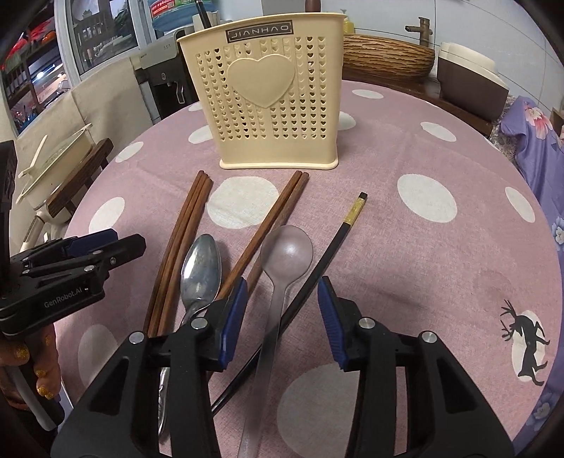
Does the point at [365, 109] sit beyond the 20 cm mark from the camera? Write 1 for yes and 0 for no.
1
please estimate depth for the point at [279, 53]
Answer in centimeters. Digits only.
12.9
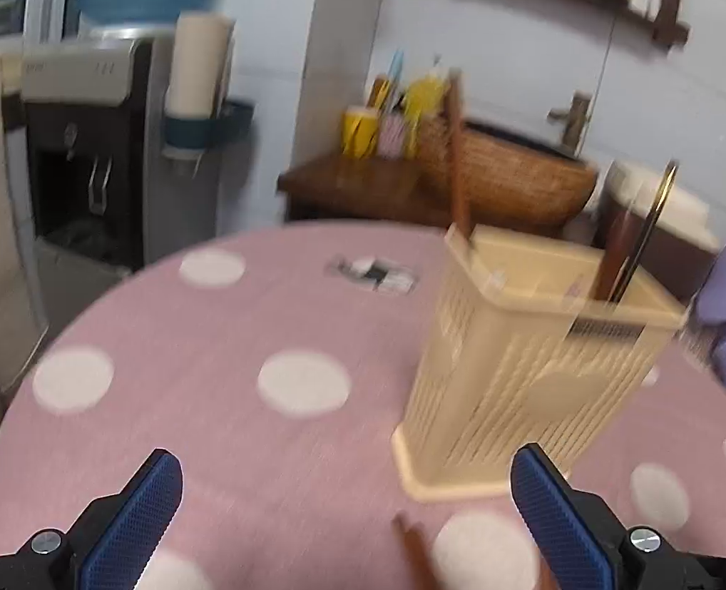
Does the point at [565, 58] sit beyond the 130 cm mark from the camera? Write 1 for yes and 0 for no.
0
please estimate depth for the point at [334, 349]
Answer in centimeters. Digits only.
37.1
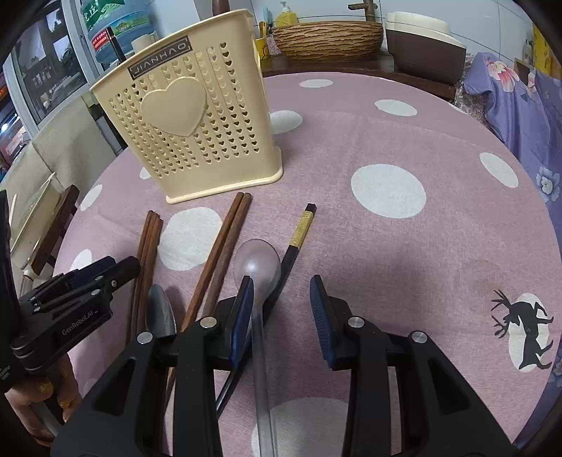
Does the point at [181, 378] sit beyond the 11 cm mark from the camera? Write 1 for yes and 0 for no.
0
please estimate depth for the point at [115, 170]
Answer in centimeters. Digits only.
33.3
